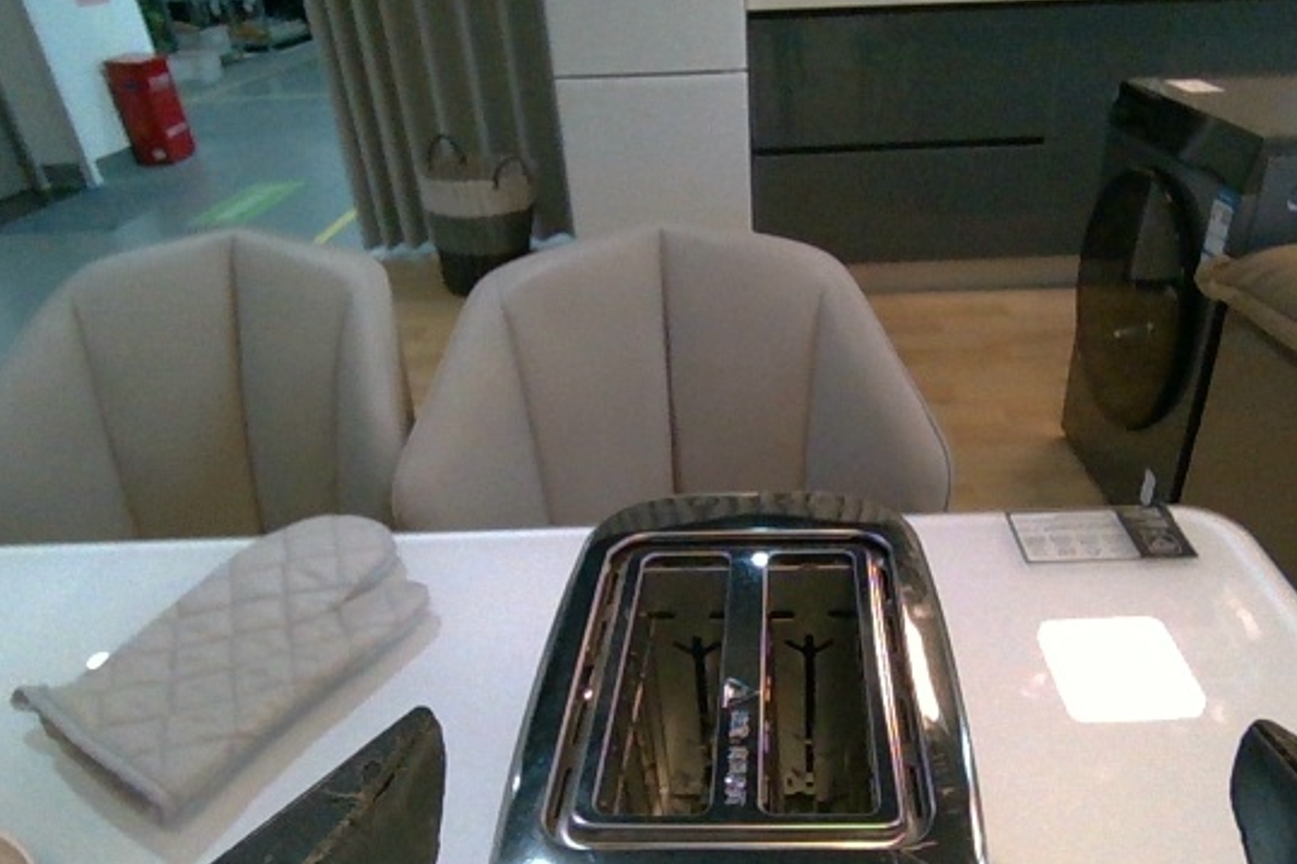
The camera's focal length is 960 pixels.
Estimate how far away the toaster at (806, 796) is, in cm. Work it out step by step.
Real size ≈ 15.0 cm
Endpoints: (506, 796), (975, 796)
Size in pixels = 975 − 506 = 469 px
Depth = focal length × real size / size in pixels = 960 × 15.0 / 469 = 30.7 cm
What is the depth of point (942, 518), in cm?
79.7
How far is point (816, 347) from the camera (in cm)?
91.1
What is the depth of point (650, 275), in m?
0.932
